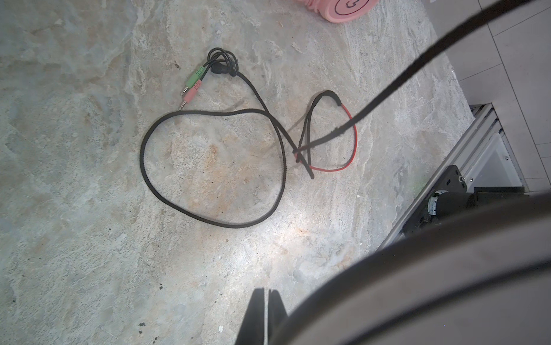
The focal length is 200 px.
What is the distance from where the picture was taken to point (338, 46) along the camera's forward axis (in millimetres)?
379

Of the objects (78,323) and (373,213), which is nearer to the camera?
(78,323)

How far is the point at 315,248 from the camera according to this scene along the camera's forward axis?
0.34 m

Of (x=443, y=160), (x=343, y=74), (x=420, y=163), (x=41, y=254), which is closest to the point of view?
(x=41, y=254)

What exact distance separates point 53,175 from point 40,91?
0.09 m

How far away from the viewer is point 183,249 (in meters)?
0.26

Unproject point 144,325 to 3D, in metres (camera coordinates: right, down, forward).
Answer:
(-0.169, 0.185, 0.236)

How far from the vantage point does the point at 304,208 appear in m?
0.33

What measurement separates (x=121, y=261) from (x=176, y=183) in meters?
0.11

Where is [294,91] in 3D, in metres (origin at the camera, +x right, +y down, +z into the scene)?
(0.030, -0.123, 0.339)

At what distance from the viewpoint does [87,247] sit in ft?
0.72

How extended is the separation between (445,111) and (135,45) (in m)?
0.61

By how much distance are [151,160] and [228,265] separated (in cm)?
17.2

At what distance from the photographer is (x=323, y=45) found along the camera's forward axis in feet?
1.20

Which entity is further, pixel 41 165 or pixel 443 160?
pixel 443 160

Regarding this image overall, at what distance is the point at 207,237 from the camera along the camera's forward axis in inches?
10.70

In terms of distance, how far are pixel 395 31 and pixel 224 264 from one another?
20.82 inches

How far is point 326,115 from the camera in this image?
360mm

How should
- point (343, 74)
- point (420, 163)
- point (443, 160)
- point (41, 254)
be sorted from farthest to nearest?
point (443, 160) → point (420, 163) → point (343, 74) → point (41, 254)

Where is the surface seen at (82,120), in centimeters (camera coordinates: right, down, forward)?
(-23.1, -5.8, 22.7)

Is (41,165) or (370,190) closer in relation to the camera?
(41,165)

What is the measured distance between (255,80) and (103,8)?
20.1 cm

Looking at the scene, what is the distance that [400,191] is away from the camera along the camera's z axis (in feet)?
1.37
